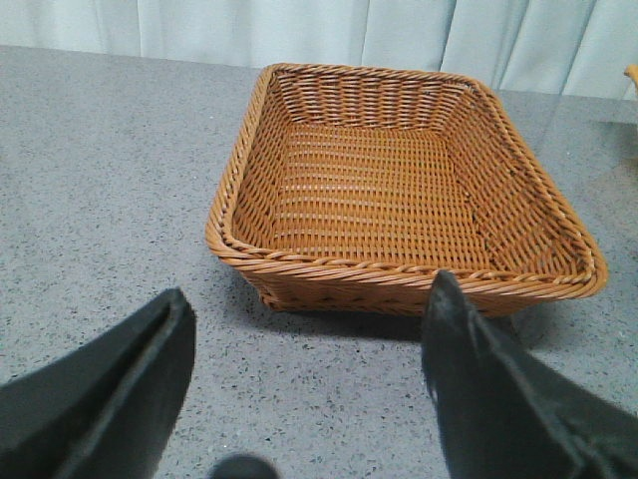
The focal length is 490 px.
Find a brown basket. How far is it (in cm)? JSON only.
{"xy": [371, 179], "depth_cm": 45.9}
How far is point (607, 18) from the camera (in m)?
0.667
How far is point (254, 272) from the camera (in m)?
0.269
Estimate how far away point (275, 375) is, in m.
0.288
